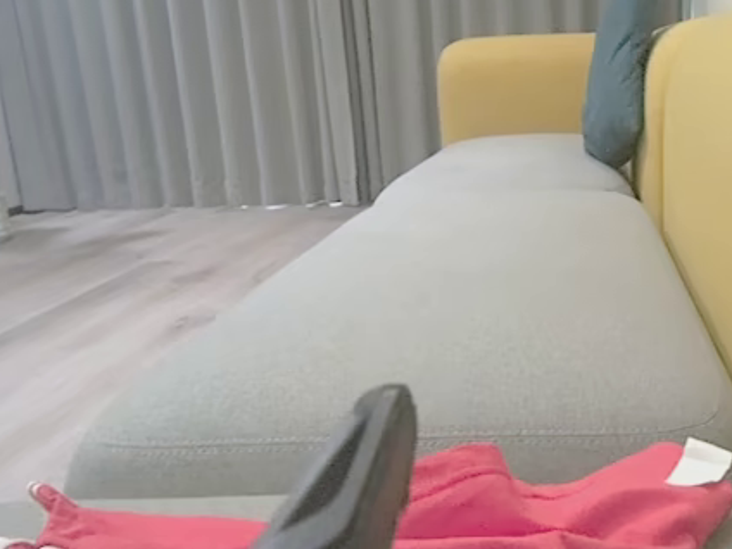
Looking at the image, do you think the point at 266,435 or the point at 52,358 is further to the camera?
the point at 52,358

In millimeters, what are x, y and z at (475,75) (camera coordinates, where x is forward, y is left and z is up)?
(2888, -367, 664)

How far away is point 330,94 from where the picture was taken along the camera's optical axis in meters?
3.87

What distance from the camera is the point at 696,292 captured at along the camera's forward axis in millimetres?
1004

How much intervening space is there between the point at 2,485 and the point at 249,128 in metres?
2.76

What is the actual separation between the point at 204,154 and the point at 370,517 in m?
4.12

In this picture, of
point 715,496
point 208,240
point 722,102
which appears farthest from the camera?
point 208,240

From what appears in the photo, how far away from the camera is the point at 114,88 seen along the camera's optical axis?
163.09 inches

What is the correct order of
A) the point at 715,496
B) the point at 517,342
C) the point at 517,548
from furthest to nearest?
the point at 517,342, the point at 715,496, the point at 517,548

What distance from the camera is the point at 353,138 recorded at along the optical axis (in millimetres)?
3901

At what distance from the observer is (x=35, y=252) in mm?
3351

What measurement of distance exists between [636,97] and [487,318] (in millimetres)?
1124

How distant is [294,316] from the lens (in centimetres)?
88.4

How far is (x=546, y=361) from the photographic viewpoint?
70.4 centimetres

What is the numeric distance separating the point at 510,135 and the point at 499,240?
180.2cm

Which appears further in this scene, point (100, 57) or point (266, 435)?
point (100, 57)

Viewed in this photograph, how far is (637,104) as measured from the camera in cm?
174.8

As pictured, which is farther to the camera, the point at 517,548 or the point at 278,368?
the point at 278,368

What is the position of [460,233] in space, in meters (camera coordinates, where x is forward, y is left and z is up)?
(1.204, -0.131, 0.057)

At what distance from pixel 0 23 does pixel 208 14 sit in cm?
91.5

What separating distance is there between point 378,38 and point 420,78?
23.5 centimetres

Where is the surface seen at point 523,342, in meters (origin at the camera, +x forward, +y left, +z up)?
(0.741, -0.137, -0.060)

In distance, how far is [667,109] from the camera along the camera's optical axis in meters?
1.48
